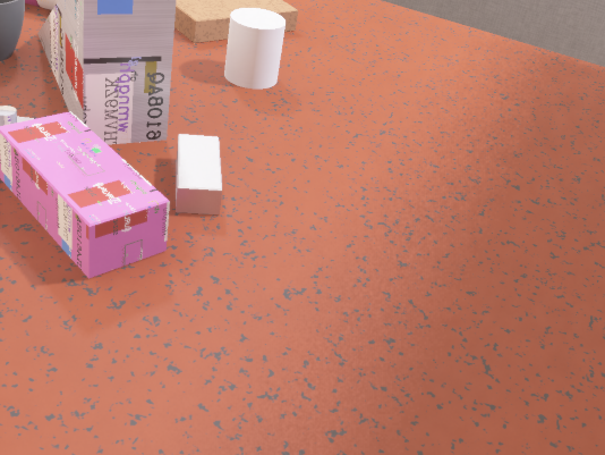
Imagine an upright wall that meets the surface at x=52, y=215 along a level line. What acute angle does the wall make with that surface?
0°
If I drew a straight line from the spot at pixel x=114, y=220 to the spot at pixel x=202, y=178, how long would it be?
7.3 centimetres
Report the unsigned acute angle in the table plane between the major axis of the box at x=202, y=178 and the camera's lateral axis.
83°
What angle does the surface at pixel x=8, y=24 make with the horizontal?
82°
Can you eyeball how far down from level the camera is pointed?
35°
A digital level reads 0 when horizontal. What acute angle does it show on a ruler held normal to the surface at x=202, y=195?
0°
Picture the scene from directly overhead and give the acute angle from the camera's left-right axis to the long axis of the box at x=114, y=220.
49°
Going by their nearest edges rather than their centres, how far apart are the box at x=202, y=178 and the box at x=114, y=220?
2.2 centimetres
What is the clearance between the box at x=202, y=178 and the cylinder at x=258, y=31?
10.7 centimetres
